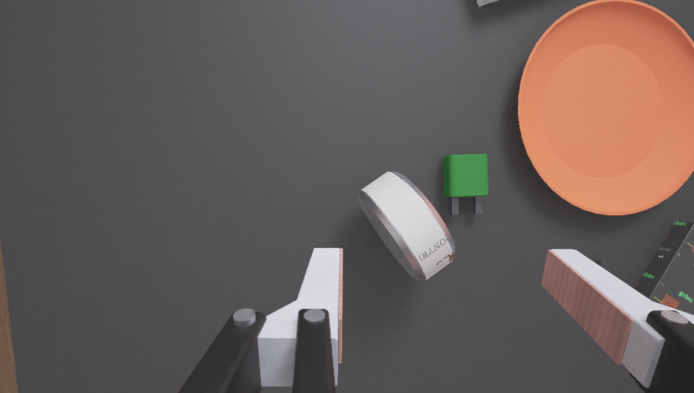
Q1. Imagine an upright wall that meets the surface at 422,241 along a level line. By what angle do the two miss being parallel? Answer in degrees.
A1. 84

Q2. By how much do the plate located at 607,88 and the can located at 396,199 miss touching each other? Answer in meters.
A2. 0.11

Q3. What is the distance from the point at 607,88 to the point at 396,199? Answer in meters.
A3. 0.26

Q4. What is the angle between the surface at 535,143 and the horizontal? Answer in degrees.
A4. 23

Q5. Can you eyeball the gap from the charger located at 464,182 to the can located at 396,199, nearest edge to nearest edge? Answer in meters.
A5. 0.03

